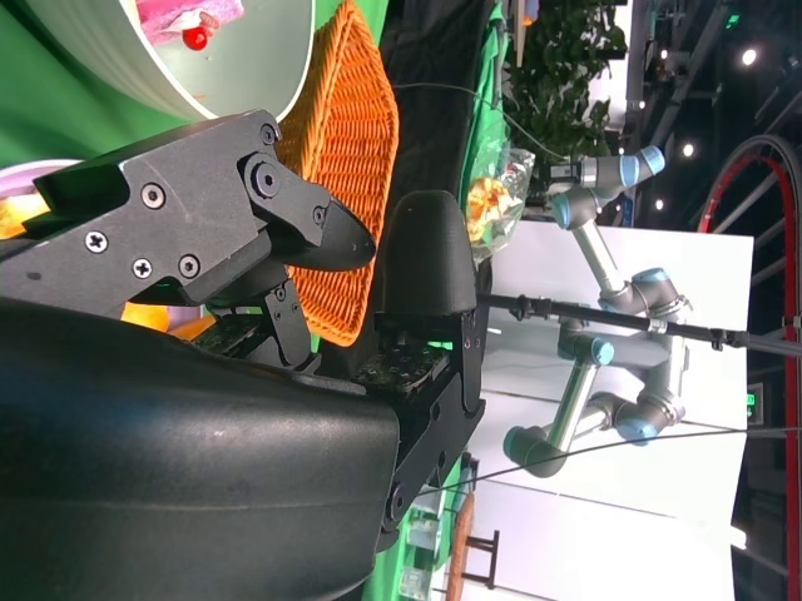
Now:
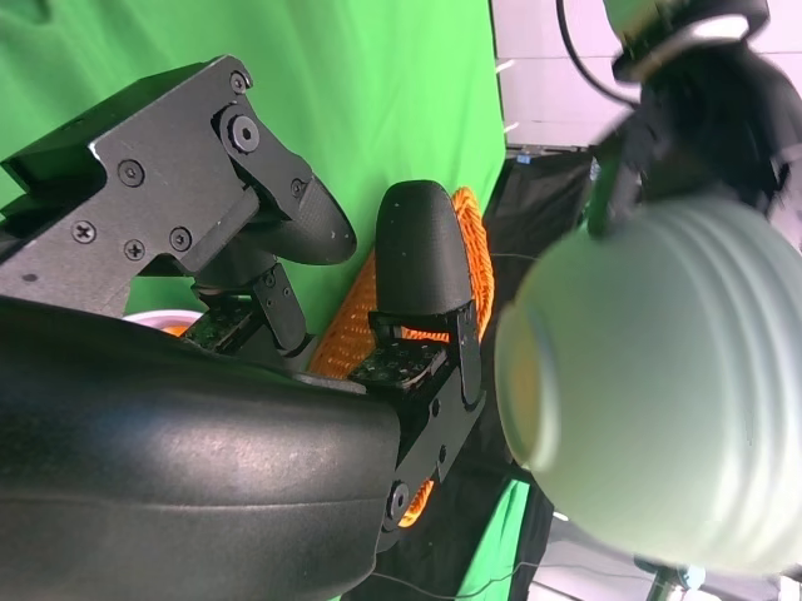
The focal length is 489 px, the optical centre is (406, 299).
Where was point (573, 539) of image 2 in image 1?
[507, 347]
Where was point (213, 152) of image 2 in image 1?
moved
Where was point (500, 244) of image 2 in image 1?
[406, 74]
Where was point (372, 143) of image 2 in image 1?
out of view
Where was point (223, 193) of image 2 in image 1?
moved
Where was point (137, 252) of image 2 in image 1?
on the gripper
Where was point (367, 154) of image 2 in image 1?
out of view
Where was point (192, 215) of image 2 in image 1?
moved
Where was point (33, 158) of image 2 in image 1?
on the gripper
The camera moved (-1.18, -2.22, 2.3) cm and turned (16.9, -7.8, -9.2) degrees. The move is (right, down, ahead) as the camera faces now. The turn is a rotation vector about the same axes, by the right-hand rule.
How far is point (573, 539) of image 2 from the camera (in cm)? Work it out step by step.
Same point in image 1: (507, 347)
Lens distortion: small
Without the rotation = (507, 347) rotated by (-16.9, 7.8, 9.2) degrees = (568, 530)
Shift in y = 530 - 539 = -9 px, too small to triangulate
Depth by eye ≈ 146.1 cm
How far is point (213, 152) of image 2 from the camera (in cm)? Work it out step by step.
Same point in image 1: it moved, so can't triangulate
Depth by eye ≈ 10.3 cm
